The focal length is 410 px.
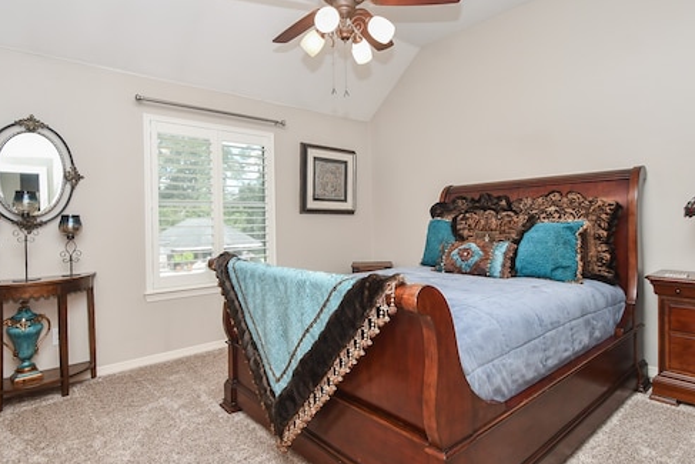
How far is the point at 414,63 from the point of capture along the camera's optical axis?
4.59 meters

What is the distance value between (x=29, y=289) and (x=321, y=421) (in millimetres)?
2174

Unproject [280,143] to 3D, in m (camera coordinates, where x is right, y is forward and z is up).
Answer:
(-0.70, 4.40, 0.95)

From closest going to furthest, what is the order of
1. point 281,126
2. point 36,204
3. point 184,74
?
point 36,204, point 184,74, point 281,126

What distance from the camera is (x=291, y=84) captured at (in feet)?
14.0

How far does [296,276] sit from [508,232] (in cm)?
187

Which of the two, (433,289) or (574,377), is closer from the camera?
(433,289)

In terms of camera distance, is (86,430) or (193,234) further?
(193,234)

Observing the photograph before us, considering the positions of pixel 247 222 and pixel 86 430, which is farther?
pixel 247 222

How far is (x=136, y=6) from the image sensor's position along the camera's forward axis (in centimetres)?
312

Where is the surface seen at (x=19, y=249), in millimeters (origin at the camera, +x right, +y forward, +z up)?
(-2319, 3107, -111)

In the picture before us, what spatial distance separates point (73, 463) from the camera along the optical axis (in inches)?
85.6

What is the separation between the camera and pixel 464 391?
57.4 inches

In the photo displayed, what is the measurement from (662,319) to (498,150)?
1.93 meters

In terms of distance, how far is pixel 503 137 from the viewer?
376 cm

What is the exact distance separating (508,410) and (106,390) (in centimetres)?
277

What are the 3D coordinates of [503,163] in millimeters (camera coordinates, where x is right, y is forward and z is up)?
(1478, 3770, 653)

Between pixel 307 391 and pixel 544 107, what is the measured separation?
3.08 meters

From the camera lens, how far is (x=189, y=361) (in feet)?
12.0

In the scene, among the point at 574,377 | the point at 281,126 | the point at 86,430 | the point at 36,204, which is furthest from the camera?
the point at 281,126

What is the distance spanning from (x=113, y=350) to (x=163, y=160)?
5.25ft

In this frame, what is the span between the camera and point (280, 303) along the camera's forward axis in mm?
1947

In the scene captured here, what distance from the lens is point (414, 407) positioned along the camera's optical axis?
1511 mm
